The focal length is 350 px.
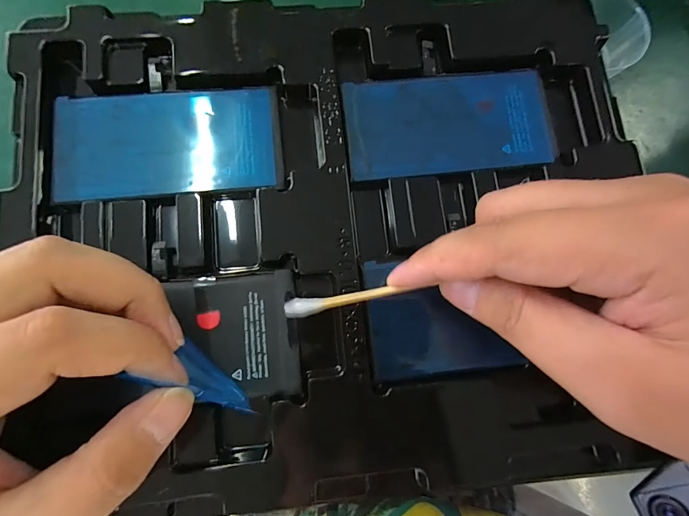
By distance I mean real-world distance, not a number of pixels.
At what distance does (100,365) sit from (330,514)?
19.2 centimetres

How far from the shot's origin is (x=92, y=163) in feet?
0.496

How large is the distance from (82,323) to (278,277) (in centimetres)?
6.8

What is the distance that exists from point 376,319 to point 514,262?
65 millimetres

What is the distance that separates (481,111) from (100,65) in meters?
0.174

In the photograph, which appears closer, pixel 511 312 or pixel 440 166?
pixel 511 312

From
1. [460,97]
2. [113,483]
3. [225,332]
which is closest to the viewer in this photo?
[113,483]

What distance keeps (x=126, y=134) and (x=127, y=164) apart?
1.4 cm

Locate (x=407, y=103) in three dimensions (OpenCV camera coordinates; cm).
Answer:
(2.9, -7.1, 16.2)

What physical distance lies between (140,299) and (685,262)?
0.481ft

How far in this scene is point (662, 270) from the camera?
0.080m

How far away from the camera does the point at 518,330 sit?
108 millimetres

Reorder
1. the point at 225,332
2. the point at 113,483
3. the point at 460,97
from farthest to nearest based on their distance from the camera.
the point at 460,97 → the point at 225,332 → the point at 113,483

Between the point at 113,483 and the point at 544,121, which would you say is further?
the point at 544,121

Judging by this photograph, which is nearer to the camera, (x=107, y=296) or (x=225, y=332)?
(x=107, y=296)

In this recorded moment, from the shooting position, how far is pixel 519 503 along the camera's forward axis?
229 mm

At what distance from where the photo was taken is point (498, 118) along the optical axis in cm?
16.5

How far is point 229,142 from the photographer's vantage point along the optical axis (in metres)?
0.156

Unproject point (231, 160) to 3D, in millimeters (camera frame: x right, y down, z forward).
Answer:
(-50, -43, 155)

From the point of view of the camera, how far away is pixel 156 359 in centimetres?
10.9

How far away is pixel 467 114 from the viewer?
164 mm

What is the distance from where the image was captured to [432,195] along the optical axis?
158mm

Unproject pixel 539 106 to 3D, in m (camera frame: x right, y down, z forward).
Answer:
(0.092, -0.072, 0.167)
